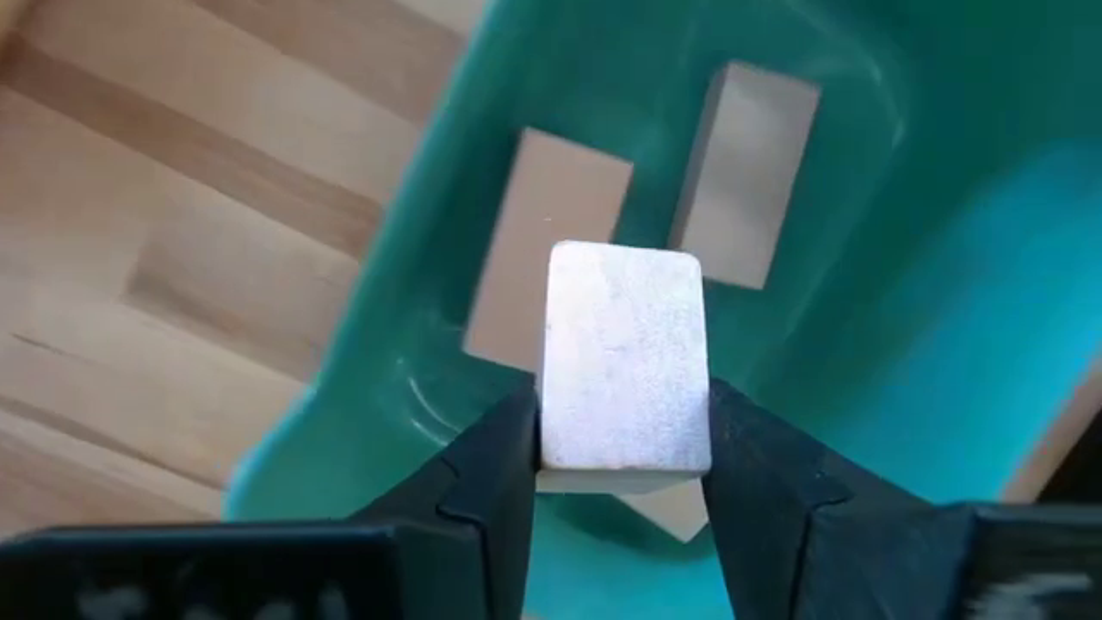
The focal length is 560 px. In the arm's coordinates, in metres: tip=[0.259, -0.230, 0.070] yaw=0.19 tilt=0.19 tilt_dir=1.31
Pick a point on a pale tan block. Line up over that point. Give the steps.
Pale tan block: at (624, 353)
Spot straight below the gripper: (613, 406)
Gap right in the picture ≈ 0.000 m
Gap up in the picture ≈ 0.012 m
Picture right, in the arm's axes = (cos(yaw), sin(yaw)) = (cos(0.19), sin(0.19)) = (0.982, 0.189)
Picture up, in the arm's axes = (-sin(yaw), cos(yaw)) = (-0.189, 0.982)
Move = gap right × picture right + gap up × picture up = 0.000 × (0.982, 0.189) + 0.012 × (-0.189, 0.982) = (-0.002, 0.012) m
Target = tip + move = (0.259, -0.230) + (-0.002, 0.012) = (0.257, -0.218) m
Length of the move = √((-0.002)² + 0.012²) = 0.012 m
Lined up before moving (within 0.02 m)? 0.012 < 0.02, so yes
